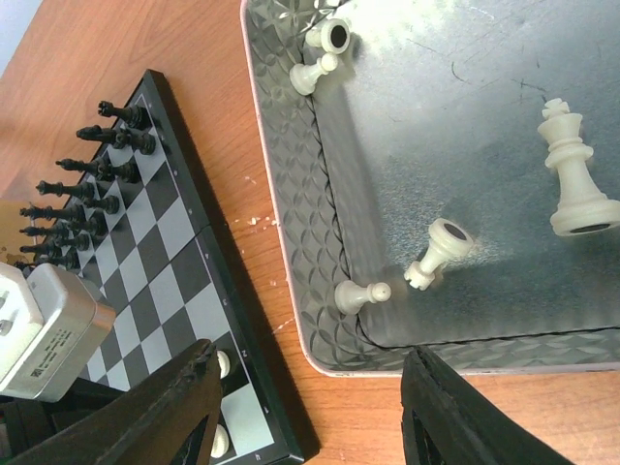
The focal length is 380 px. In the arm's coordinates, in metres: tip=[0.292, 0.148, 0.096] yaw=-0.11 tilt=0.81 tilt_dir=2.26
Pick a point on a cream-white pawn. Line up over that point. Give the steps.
Cream-white pawn: at (352, 295)
Where the gripper would land: (434, 313)
Gap right in the image ≈ -0.032 m
Gap up in the image ≈ 0.007 m
Image right, in the arm's axes = (cos(yaw), sin(yaw)) = (cos(-0.11), sin(-0.11)) = (0.994, -0.110)
Image up, in the arm's axes = (-sin(yaw), cos(yaw)) = (0.110, 0.994)
Move = gap right · image right + gap up · image up = -0.032 · (0.994, -0.110) + 0.007 · (0.110, 0.994) = (-0.031, 0.010) m
Target = tip + move = (0.292, 0.148) + (-0.031, 0.010) = (0.261, 0.158) m
Length of the move = √((-0.031)² + 0.010²) = 0.033 m
Lined up already (within 0.02 m)? 0.033 ≥ 0.02, so no
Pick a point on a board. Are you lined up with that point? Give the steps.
Board: at (167, 265)
Where the gripper would land: (434, 313)
Gap right in the image ≈ -0.179 m
Gap up in the image ≈ 0.017 m
Image right, in the arm's axes = (cos(yaw), sin(yaw)) = (cos(-0.11), sin(-0.11)) = (0.994, -0.110)
Image up, in the arm's axes = (-sin(yaw), cos(yaw)) = (0.110, 0.994)
Move = gap right · image right + gap up · image up = -0.179 · (0.994, -0.110) + 0.017 · (0.110, 0.994) = (-0.176, 0.037) m
Target = tip + move = (0.292, 0.148) + (-0.176, 0.037) = (0.116, 0.185) m
Length of the move = √((-0.176)² + 0.037²) = 0.180 m
Lined up (within 0.02 m)? 0.180 ≥ 0.02, so no
